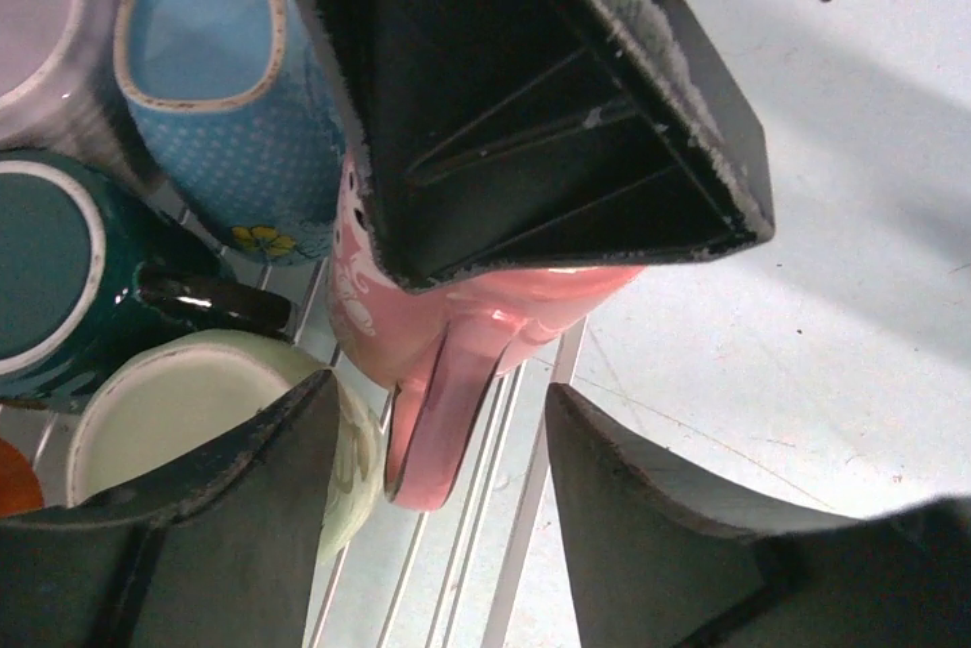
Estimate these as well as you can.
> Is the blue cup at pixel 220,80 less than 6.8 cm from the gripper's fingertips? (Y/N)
N
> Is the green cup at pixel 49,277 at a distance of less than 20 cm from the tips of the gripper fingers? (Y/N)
Y
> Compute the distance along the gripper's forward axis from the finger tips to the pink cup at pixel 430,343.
Something like 0.9 cm.
